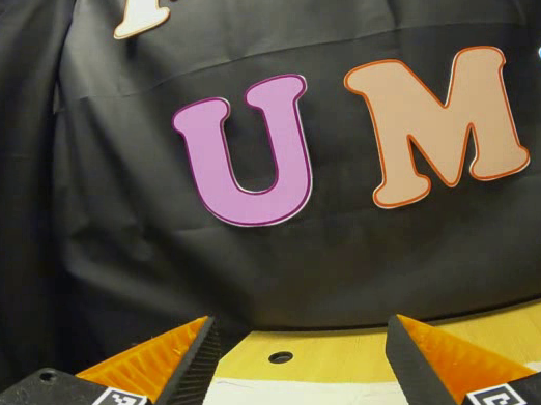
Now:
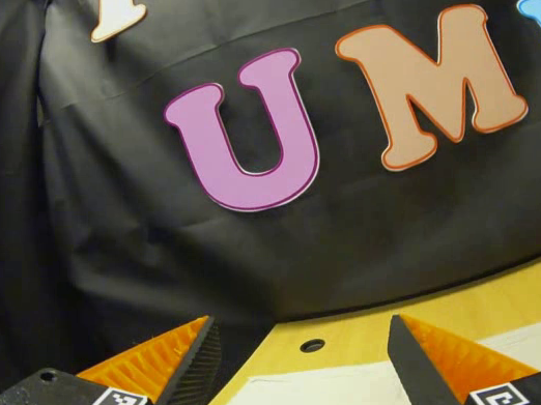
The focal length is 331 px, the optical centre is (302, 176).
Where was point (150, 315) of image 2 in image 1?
[138, 308]
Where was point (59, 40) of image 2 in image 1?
[84, 31]
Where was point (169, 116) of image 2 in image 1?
[176, 123]
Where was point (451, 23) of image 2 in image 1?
[466, 64]
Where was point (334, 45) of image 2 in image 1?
[343, 75]
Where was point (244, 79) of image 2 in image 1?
[250, 99]
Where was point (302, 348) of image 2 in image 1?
[270, 358]
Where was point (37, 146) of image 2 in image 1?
[50, 134]
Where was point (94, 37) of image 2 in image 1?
[117, 34]
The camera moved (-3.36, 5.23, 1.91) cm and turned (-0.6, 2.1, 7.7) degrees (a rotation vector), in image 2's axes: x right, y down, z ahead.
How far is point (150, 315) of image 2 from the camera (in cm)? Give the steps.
Match in image 1: (138, 308)
Lens distortion: too large to triangulate
Depth by eye ~ 76.9 cm
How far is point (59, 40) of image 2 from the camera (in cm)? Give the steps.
Match in image 1: (84, 31)
Lens distortion: too large to triangulate
Depth by eye ~ 77.3 cm
